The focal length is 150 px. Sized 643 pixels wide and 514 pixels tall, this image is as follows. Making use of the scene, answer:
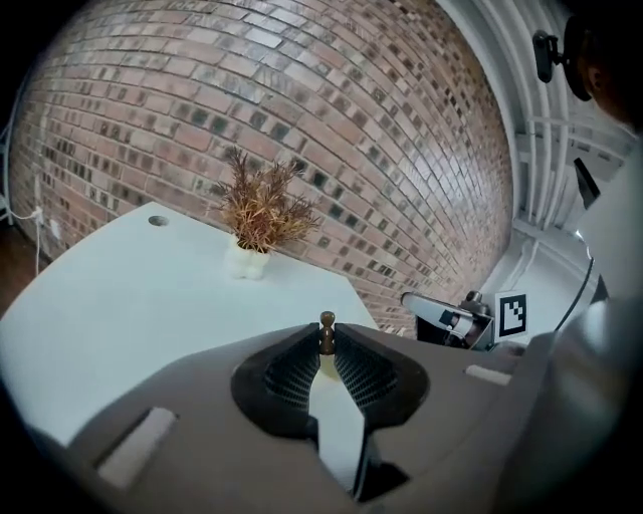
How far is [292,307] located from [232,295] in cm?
14.0

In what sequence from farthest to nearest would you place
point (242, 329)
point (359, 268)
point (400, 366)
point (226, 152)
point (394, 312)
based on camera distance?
point (394, 312)
point (359, 268)
point (226, 152)
point (242, 329)
point (400, 366)

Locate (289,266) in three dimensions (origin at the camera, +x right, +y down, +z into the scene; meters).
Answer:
(-0.114, 0.042, 0.501)

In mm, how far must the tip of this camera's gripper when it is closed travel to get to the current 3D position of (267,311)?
235

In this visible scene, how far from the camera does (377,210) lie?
22.26 inches

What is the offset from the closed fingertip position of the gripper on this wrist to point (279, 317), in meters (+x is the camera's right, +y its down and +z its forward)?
(-0.101, 0.083, 0.191)

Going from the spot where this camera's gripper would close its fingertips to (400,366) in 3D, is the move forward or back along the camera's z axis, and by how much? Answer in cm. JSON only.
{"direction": "back", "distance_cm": 6.0}

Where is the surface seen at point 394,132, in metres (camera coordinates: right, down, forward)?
(0.249, -0.432, 0.420)

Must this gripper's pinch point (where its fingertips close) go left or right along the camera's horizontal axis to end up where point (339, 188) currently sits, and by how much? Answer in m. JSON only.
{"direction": "right", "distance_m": 0.043}

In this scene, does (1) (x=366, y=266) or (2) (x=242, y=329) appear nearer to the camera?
(2) (x=242, y=329)

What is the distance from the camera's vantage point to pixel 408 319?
1.244 meters

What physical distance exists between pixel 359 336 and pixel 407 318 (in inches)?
57.43

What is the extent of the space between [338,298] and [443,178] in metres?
0.749

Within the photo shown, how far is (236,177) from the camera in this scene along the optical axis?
0.231 m

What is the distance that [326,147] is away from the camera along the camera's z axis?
401mm

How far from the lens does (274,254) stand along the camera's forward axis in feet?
1.670

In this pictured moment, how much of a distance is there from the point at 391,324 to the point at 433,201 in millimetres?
1016

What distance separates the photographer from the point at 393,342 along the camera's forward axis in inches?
2.95

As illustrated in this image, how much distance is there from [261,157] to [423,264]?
39.35 inches

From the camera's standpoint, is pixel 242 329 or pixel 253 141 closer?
pixel 242 329

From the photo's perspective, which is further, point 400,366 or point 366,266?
point 366,266

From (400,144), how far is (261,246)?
0.584 metres

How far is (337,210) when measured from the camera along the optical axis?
0.519m

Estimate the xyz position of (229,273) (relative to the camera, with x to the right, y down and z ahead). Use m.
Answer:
(-0.212, 0.044, 0.307)

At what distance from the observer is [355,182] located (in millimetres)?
484

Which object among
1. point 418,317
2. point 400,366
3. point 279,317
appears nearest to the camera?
point 400,366

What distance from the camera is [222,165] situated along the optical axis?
34.2 centimetres
